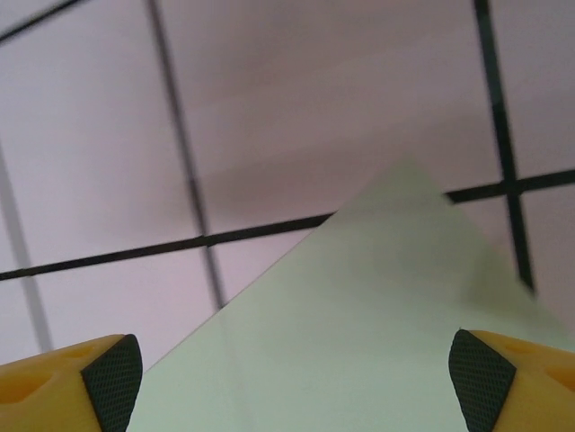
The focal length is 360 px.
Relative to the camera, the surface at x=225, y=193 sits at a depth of 0.13 metres.
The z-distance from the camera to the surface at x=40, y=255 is 0.16 metres.
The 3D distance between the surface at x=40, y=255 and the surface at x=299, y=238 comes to 0.12 metres.
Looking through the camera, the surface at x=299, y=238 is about 0.12 metres away.
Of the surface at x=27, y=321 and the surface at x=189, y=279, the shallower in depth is the surface at x=189, y=279.
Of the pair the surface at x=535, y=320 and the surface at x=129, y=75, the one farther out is the surface at x=129, y=75.
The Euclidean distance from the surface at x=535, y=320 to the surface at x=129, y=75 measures 0.16 metres.
